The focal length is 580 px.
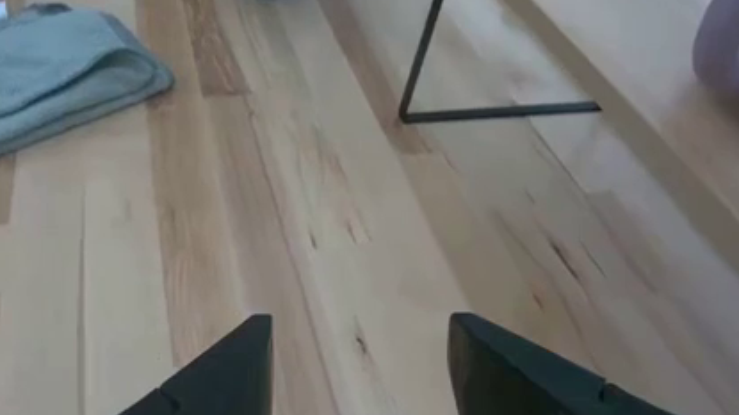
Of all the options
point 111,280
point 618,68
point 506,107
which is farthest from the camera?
point 506,107

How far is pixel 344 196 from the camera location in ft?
1.31

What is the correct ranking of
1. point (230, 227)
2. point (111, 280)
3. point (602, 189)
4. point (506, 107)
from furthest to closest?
point (506, 107) → point (602, 189) → point (230, 227) → point (111, 280)

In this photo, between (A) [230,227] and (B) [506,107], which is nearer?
(A) [230,227]

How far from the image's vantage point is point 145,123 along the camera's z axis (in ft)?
1.36

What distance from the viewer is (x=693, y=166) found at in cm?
23.6

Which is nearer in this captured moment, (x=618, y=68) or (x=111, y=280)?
(x=618, y=68)

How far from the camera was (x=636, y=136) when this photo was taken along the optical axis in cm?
25.8

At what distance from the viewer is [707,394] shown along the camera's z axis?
345mm

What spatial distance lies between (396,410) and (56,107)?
30.0 cm

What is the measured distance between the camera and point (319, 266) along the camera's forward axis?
1.160ft

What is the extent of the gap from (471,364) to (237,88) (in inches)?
16.02

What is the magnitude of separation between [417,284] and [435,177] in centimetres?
10.2

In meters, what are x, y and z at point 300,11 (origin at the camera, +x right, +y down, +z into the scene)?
(-0.069, -0.189, 0.564)

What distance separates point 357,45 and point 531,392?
49.7 cm

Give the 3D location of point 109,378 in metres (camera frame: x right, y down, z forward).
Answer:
(-0.131, 0.086, 0.276)

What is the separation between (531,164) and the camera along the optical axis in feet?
1.52

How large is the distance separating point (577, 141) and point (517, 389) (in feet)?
1.47

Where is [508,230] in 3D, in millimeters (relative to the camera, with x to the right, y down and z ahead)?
(93, 16, 407)

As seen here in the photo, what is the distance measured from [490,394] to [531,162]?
0.40 metres

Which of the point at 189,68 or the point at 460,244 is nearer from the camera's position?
the point at 460,244

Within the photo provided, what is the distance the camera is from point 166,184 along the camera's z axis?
1.234ft

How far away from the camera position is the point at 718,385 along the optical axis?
351 millimetres
